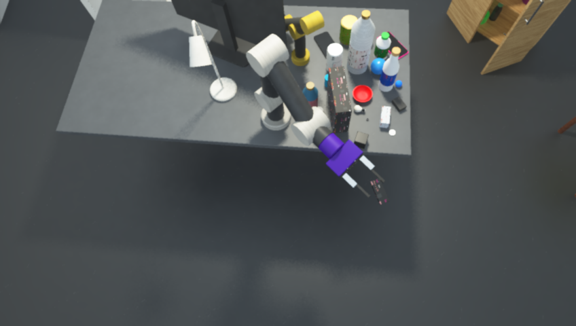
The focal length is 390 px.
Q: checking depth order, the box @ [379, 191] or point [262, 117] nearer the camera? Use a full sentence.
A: Comparing how far the box @ [379, 191] and point [262, 117] are from the camera, the nearer is the box @ [379, 191].
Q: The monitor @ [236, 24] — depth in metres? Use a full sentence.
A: The range from the camera to the monitor @ [236, 24] is 1.60 meters.
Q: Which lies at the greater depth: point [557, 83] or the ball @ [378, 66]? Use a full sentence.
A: Between point [557, 83] and the ball @ [378, 66], the object deeper in the scene is point [557, 83].
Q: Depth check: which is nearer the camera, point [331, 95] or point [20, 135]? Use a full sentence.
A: Point [331, 95] and point [20, 135] differ in depth, and the closer of them is point [331, 95].
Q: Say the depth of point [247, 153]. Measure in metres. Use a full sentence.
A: The estimated depth of point [247, 153] from the camera is 2.28 meters.
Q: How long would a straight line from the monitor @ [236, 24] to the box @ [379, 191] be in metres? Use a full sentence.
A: Taking depth into account, the monitor @ [236, 24] and the box @ [379, 191] are 0.91 meters apart.
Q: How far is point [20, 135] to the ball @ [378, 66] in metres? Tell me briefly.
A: Between point [20, 135] and the ball @ [378, 66], the distance is 2.19 meters.
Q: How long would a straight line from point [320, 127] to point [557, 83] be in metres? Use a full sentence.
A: In the real scene, point [320, 127] and point [557, 83] are separated by 1.87 meters, point to point.
